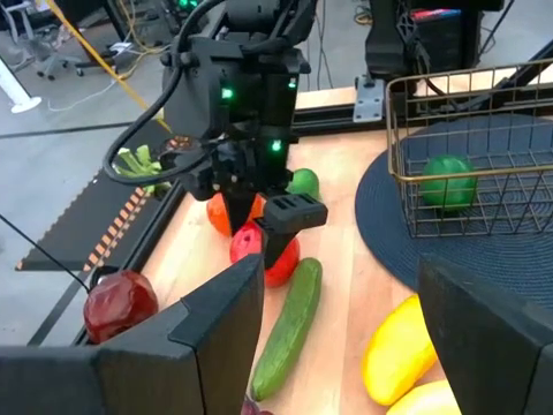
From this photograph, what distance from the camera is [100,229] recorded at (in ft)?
6.830

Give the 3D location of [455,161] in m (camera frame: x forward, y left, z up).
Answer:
(0.433, -0.216, 0.055)

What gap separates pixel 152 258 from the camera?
55.6 centimetres

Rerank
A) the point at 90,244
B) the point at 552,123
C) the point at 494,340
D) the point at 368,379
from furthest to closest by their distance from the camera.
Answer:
the point at 90,244 > the point at 552,123 > the point at 368,379 > the point at 494,340

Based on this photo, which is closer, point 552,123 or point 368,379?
point 368,379

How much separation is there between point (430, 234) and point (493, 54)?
8.996ft

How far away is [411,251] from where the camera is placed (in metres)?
0.438

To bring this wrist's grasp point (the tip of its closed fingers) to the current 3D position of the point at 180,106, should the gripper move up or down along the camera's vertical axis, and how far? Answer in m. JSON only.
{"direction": "up", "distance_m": 0.100}

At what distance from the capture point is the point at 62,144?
3159 millimetres

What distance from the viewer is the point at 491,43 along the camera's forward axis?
269.6cm

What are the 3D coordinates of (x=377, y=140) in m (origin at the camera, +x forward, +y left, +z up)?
(0.632, -0.174, 0.116)

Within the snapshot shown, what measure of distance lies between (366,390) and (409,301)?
92 millimetres

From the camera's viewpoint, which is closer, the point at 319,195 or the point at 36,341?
the point at 319,195

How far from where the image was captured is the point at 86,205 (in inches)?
90.77

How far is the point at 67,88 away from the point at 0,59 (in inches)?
23.55

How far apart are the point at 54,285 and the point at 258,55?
199.5 cm

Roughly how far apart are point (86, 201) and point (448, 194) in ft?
7.733

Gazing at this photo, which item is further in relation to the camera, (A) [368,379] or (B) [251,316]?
(A) [368,379]

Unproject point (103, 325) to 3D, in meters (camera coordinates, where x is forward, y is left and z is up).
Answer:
(0.411, 0.185, -0.126)

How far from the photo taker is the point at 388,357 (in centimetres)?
31.1

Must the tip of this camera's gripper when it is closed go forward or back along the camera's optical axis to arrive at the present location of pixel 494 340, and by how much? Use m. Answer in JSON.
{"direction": "back", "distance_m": 0.042}

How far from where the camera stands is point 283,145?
36.2cm

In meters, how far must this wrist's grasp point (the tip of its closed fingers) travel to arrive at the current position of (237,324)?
0.039

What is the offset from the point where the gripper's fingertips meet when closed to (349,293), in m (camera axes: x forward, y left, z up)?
(0.316, -0.066, -0.079)

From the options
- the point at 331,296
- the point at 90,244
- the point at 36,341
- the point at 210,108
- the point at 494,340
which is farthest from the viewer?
the point at 90,244

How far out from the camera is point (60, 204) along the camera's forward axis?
2.454 meters

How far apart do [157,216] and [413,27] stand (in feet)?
1.628
